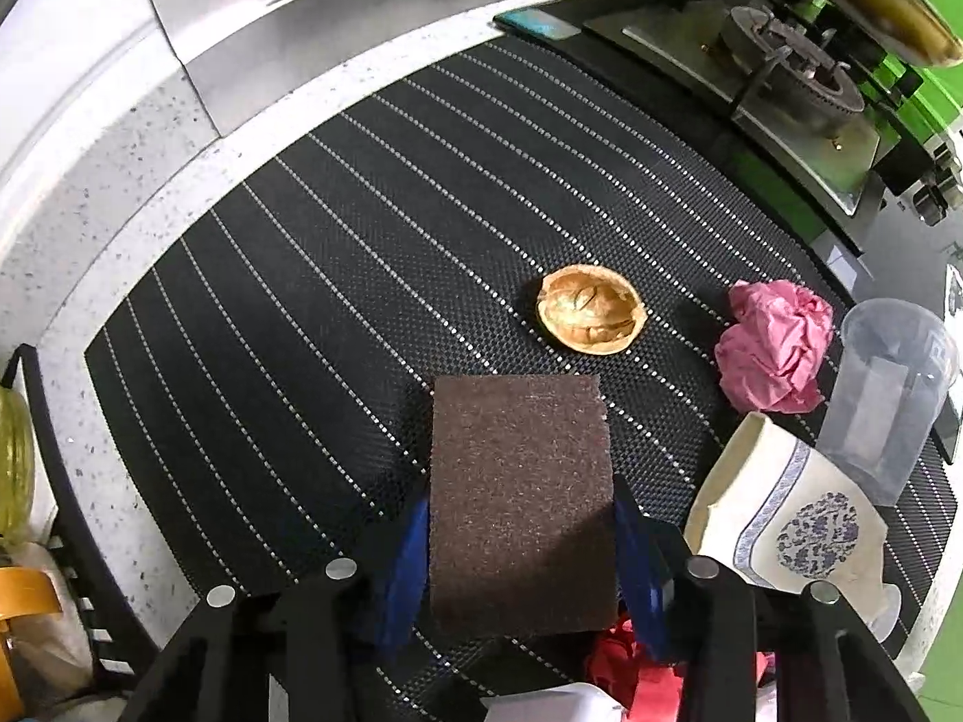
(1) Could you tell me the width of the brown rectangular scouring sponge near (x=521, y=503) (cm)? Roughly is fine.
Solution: 5 centimetres.
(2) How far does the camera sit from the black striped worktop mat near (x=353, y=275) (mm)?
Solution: 146 millimetres.
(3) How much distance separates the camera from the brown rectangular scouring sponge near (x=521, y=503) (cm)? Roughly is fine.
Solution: 10 centimetres.
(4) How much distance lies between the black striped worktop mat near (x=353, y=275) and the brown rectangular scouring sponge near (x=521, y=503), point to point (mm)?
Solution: 103 millimetres.
